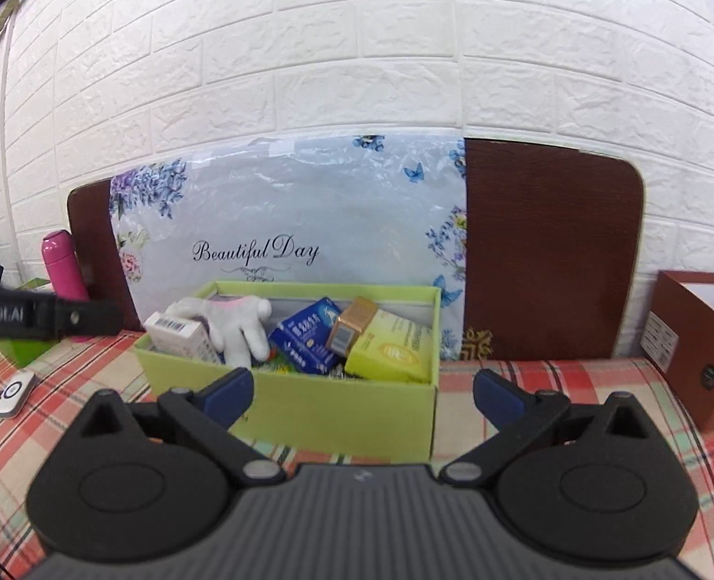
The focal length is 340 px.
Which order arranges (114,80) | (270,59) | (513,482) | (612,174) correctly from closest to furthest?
(513,482) < (612,174) < (270,59) < (114,80)

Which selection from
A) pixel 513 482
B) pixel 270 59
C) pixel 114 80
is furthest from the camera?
pixel 114 80

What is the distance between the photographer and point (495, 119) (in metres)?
0.301

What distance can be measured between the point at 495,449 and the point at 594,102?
1.256 ft

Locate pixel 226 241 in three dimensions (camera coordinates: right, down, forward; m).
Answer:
(-0.156, -0.058, 0.390)

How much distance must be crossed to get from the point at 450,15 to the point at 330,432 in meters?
0.414

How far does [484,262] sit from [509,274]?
3.1 cm

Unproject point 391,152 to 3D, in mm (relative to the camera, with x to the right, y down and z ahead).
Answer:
(34, -134, 317)

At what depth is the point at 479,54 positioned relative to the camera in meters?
0.276

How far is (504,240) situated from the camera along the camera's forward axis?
1.071ft

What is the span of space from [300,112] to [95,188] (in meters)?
0.368

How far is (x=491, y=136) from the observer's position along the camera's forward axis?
0.310m

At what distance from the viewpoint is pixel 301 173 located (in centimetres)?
34.2

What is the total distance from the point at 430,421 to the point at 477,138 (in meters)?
0.260

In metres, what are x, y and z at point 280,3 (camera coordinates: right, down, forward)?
(-0.090, -0.328, 0.285)

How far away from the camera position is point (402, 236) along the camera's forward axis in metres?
0.346

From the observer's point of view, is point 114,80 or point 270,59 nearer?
point 270,59

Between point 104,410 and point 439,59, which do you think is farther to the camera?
point 439,59

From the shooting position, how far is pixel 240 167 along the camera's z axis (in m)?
0.352

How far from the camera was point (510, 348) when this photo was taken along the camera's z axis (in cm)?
37.2

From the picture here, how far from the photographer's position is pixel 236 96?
0.342 metres

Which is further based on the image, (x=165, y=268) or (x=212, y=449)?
(x=165, y=268)

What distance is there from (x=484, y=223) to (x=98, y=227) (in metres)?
0.561
